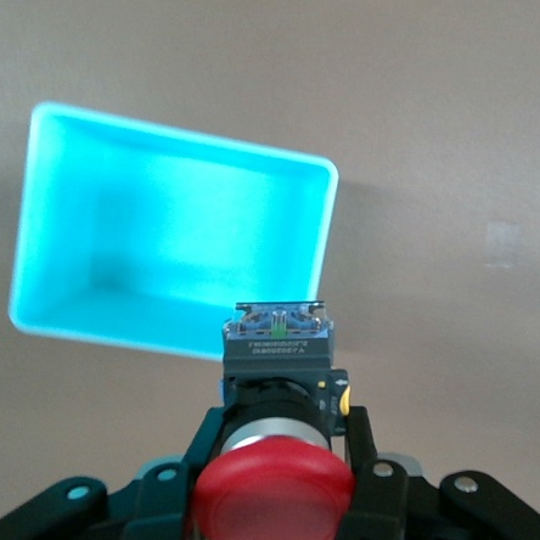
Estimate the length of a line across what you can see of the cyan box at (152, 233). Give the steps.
True size ≈ 14.4 cm
Edges: (21, 215), (323, 258)
Size in pixels = √((323 - 21)² + (258 - 215)²) = 305 px
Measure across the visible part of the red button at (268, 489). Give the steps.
True size ≈ 3.6 cm
Edges: (195, 489), (353, 489)
Size in pixels = 353 - 195 = 158 px
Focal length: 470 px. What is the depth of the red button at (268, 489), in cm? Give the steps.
Distance from the camera = focal length · true size / size in pixels = 470 · 3.6 / 158 = 10.7 cm
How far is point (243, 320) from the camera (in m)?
0.160
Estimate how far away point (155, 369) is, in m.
0.305
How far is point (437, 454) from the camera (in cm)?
33.3
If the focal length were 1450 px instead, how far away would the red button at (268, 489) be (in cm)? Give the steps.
Distance from the camera = focal length · true size / size in pixels = 1450 · 3.6 / 158 = 33.0 cm
